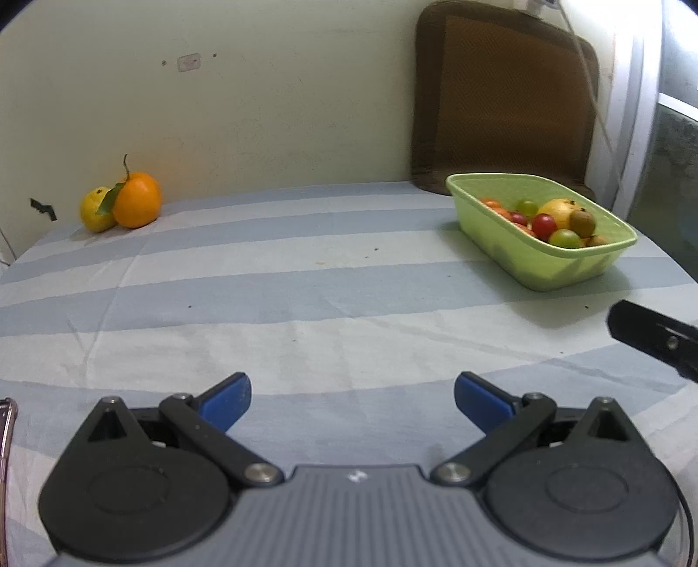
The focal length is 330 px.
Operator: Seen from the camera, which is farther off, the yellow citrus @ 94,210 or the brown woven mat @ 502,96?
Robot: the brown woven mat
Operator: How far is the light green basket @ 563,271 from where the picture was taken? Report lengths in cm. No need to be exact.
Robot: about 22 cm
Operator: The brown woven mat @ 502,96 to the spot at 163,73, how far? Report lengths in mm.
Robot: about 503 mm
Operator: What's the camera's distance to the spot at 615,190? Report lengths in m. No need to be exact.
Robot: about 0.48 m
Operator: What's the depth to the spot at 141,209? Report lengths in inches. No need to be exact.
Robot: about 14 in
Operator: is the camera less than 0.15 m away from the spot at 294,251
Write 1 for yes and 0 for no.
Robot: 0
